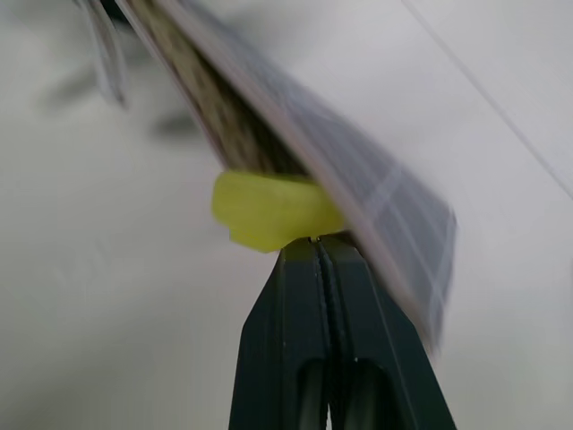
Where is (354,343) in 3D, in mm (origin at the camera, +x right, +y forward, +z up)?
(12, 58, -21)

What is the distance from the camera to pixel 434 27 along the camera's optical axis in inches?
10.81

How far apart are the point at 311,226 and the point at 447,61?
0.784 ft

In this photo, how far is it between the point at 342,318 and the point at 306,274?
0.012 metres

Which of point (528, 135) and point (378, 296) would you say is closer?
point (378, 296)

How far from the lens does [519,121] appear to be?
10.24 inches

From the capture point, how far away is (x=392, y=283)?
2.89 inches

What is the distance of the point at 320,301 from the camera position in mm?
66

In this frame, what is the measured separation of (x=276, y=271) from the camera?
0.074 m

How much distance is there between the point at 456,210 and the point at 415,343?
6.80 inches

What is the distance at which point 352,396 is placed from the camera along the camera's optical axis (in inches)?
2.37

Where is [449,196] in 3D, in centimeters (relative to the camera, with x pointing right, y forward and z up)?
(10.3, 21.6, 1.1)

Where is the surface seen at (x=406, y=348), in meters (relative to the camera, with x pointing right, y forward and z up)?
(0.021, 0.060, -0.023)

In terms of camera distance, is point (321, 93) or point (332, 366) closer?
point (332, 366)

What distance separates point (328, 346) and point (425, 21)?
296mm

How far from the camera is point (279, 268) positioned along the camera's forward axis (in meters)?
0.074

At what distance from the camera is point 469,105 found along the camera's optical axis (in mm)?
255

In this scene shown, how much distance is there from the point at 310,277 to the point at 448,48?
0.274m

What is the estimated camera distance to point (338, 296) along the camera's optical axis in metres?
0.066
